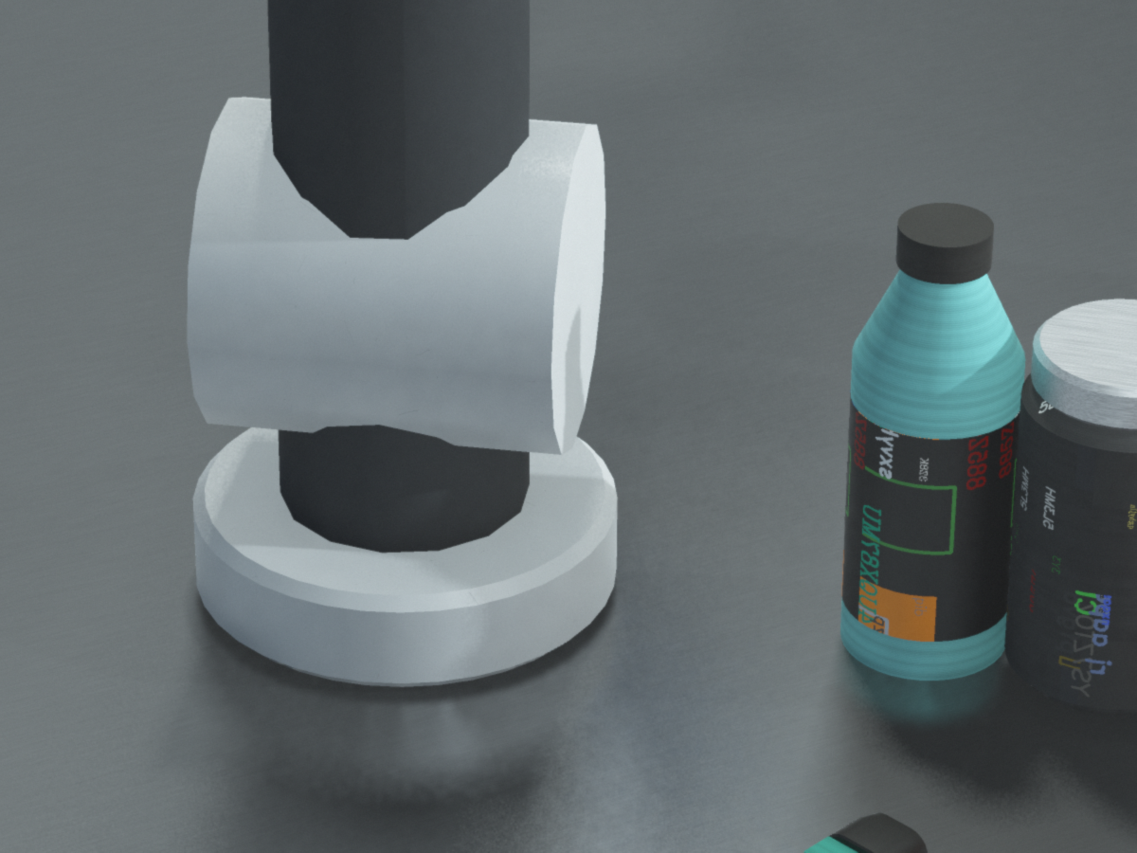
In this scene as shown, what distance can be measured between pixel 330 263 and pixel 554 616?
14.4 centimetres

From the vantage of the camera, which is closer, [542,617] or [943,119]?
[542,617]

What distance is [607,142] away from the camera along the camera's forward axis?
1767 mm

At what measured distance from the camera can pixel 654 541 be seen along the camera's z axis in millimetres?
1506

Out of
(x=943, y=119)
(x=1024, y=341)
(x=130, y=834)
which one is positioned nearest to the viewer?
(x=130, y=834)

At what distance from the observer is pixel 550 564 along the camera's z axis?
4.687 ft

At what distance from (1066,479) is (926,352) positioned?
0.192 ft

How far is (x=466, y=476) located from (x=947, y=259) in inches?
6.84

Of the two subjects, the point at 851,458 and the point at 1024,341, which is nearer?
the point at 851,458

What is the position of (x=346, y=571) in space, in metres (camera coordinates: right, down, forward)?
(-0.071, 0.046, 1.423)

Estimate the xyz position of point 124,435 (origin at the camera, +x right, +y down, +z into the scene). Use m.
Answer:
(-0.157, 0.003, 1.565)

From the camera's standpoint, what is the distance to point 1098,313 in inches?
54.95

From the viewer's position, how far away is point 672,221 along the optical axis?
1.709 metres

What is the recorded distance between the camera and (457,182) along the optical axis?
4.496ft

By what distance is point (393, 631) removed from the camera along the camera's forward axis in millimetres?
1413

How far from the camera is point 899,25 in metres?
1.863

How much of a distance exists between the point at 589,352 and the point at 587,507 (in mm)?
51
